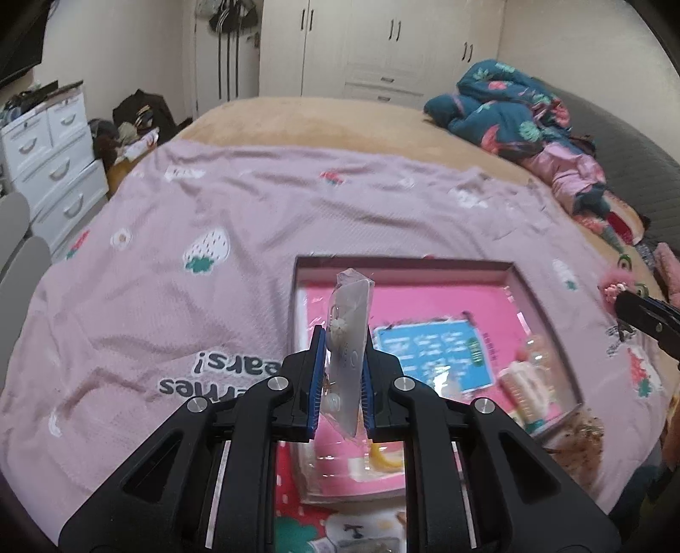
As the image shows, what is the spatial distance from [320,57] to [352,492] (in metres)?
2.643

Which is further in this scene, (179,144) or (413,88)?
(413,88)

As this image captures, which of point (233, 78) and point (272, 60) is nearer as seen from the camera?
point (272, 60)

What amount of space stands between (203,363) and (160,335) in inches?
2.27

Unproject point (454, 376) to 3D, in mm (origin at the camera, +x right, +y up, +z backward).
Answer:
(113, -104, -227)

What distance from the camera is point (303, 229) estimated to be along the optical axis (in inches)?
13.38

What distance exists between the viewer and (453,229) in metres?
0.389

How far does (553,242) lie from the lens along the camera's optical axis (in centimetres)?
42.1

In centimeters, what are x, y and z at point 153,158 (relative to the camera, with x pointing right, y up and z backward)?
(-43.4, 26.4, -45.3)

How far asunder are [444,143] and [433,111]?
1.379ft

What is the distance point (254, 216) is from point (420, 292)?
0.243 m

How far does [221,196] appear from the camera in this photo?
37.7 centimetres

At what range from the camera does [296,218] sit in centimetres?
35.3

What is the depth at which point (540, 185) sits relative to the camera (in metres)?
0.614

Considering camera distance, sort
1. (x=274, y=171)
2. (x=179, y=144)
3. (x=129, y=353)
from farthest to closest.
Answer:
(x=179, y=144), (x=274, y=171), (x=129, y=353)

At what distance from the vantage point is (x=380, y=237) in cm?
35.2

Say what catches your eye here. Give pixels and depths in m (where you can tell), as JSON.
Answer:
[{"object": "pink clip", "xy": [616, 285]}, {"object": "pink strawberry-print blanket", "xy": [212, 255], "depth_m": 0.287}, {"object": "blue card", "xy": [433, 348], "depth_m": 0.247}]

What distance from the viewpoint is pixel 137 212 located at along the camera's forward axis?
319 millimetres
